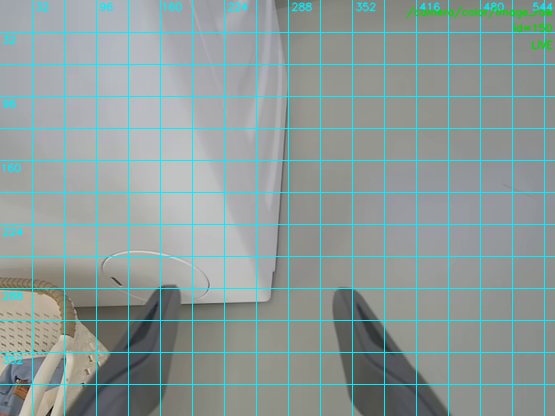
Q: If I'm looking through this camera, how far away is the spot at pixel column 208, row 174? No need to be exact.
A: 25 centimetres
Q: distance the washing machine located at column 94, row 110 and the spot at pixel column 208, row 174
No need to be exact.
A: 8 centimetres
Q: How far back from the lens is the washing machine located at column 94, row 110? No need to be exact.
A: 21 centimetres
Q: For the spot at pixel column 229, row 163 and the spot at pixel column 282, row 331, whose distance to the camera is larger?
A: the spot at pixel column 282, row 331
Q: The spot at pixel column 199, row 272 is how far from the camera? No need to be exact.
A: 35 centimetres
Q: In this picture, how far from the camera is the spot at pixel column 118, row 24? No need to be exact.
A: 18 centimetres
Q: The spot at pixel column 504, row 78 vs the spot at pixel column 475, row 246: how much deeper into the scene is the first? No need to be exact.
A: 15 centimetres
